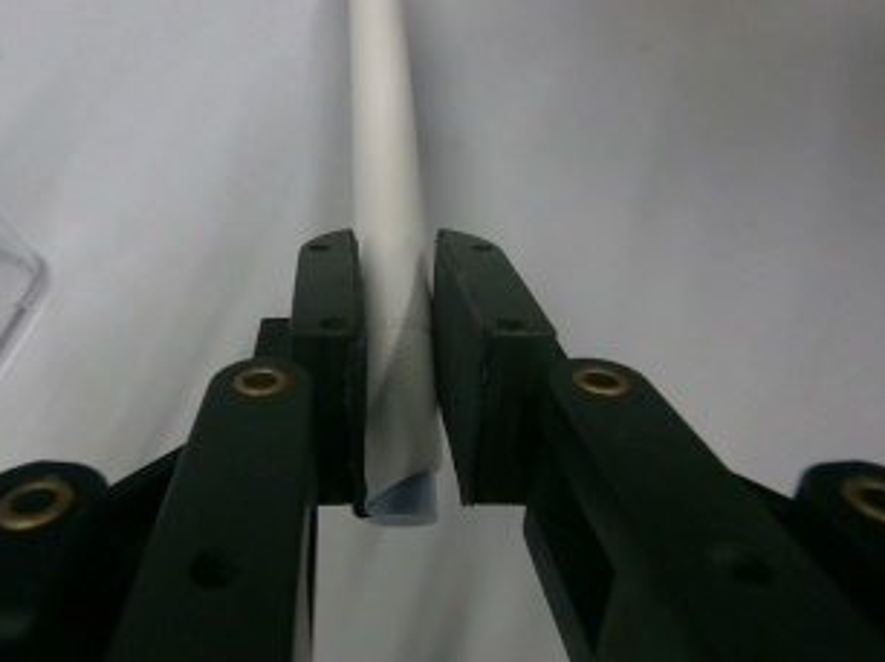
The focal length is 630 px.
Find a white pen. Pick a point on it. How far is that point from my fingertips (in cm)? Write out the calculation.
Where the fingertips would meet: pixel (380, 288), depth ≈ 10.8 cm
White pen: pixel (386, 186), depth ≈ 10.3 cm
Ahead = object depth − fingertip depth = 10.3 − 10.8 = -0.5 cm
Right of the fingertips ≈ 0.1 cm
Down from the fingertips ≈ -1.7 cm
Total distance = √(ahead² + right² + down²) = √((-0.5)² + 0.1² + (-1.7)²) = 1.8 cm
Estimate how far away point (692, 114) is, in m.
0.158
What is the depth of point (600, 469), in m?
0.061
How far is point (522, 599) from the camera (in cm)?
11.6
